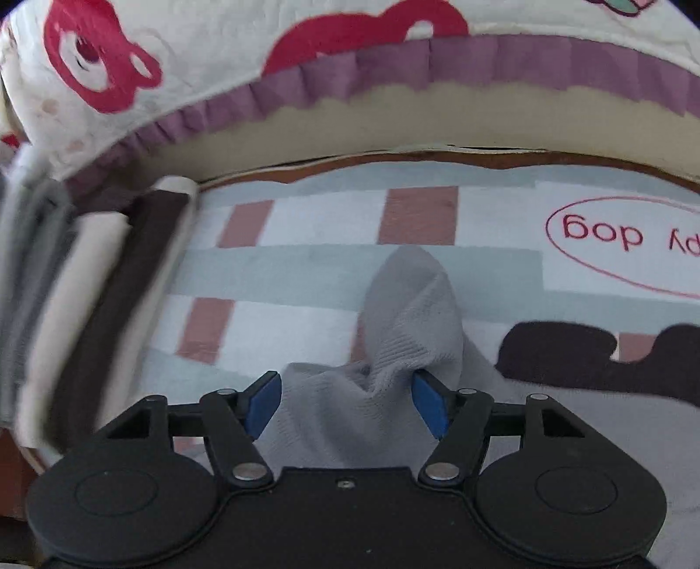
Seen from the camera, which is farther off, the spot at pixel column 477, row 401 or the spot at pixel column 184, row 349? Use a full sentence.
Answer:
Of the spot at pixel column 477, row 401 and the spot at pixel column 184, row 349, the one sitting further away is the spot at pixel column 184, row 349.
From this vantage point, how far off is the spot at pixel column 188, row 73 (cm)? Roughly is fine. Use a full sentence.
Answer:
Relative to the camera, the spot at pixel column 188, row 73 sits at a depth of 25 centimeters.
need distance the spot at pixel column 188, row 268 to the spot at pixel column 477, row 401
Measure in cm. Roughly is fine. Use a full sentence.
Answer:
The distance of the spot at pixel column 188, row 268 from the spot at pixel column 477, row 401 is about 35 centimeters.
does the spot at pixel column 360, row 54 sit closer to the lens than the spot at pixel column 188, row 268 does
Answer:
yes
